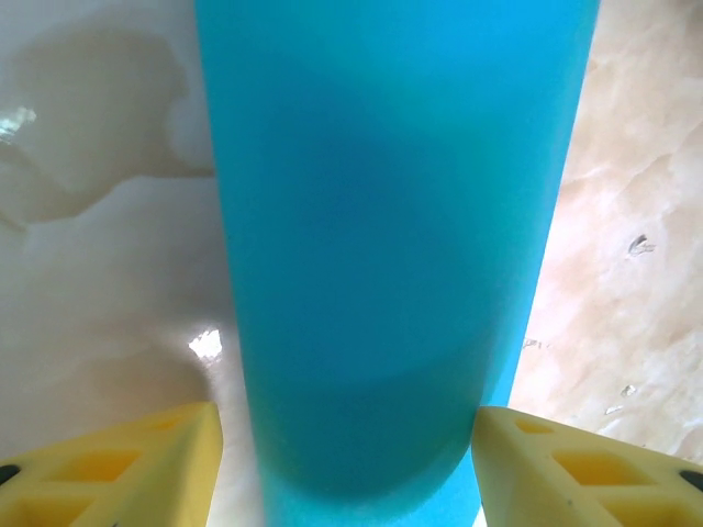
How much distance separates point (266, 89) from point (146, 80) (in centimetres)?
2.2

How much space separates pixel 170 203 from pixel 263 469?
0.070 metres

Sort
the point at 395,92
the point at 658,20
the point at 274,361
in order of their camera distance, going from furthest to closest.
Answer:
the point at 658,20
the point at 274,361
the point at 395,92

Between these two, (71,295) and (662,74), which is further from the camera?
(662,74)

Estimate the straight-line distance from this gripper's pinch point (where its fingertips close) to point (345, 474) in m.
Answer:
0.011

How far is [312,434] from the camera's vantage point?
90 millimetres

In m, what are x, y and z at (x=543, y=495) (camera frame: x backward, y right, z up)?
(-0.062, 0.029, -0.033)

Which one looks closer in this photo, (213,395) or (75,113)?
(75,113)

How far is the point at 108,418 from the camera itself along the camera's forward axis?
8.9 cm

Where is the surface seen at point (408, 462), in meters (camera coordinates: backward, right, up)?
(-0.094, 0.014, -0.043)

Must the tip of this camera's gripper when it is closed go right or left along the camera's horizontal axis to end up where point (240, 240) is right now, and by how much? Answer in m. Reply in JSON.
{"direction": "left", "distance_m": 0.020}

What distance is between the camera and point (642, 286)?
0.154 m

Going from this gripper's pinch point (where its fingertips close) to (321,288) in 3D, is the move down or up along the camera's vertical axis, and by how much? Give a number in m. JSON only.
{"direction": "up", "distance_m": 0.031}

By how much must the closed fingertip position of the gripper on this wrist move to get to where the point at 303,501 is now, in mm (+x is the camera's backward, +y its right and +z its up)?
(-8, -10, -21)

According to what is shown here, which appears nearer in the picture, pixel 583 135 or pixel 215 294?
pixel 215 294

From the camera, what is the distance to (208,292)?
88 millimetres

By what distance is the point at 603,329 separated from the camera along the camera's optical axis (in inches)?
6.08

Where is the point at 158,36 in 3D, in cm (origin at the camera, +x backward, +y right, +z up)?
(-6.8, -2.9, 3.6)

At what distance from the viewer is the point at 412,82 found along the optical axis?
2.38 inches

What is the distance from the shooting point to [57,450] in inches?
2.69

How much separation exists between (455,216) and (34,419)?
0.088 meters

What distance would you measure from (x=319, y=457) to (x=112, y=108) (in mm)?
77

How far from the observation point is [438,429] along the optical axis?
0.301ft

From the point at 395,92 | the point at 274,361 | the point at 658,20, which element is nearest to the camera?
the point at 395,92

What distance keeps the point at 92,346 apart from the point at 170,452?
0.028 metres

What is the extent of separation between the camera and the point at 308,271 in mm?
74

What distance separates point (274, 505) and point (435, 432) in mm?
50
